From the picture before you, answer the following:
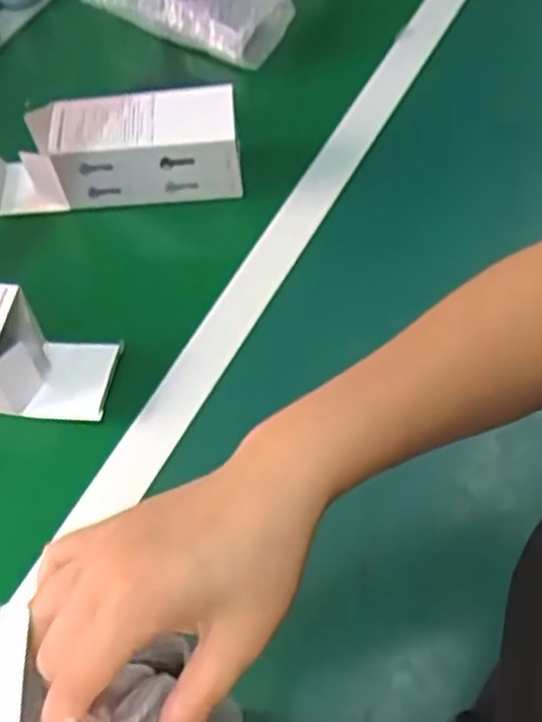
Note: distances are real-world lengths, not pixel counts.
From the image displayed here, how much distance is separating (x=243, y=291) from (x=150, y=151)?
144 millimetres

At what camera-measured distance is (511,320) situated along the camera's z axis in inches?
13.67

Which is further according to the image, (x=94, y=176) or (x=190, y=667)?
(x=94, y=176)

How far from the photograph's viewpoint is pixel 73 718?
253 mm

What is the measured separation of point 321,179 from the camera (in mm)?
763

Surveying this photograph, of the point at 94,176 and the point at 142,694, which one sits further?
the point at 94,176

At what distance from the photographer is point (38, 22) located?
0.96 meters

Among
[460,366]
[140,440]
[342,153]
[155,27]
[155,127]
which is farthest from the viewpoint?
[155,27]

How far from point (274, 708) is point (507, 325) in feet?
0.97

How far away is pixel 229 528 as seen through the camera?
268 millimetres

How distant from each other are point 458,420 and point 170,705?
16.9 centimetres

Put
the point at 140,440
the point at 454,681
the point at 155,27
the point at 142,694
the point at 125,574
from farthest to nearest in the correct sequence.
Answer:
the point at 155,27, the point at 140,440, the point at 454,681, the point at 142,694, the point at 125,574

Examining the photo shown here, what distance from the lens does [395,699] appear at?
1.530ft

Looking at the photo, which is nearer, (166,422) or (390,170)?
(166,422)

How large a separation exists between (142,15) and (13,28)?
18.1cm

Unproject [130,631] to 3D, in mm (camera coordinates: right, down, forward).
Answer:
(-46, 90, 252)

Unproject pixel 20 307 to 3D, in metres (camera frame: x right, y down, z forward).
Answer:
(-0.195, -0.041, 0.608)

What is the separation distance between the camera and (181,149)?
2.222ft

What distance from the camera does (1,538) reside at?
598 mm

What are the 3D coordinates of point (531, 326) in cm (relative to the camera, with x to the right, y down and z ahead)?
(11.7, -1.6, 34.6)

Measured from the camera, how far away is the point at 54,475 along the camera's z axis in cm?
61.3

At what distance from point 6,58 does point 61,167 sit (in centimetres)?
33.5

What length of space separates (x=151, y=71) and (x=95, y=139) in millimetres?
355
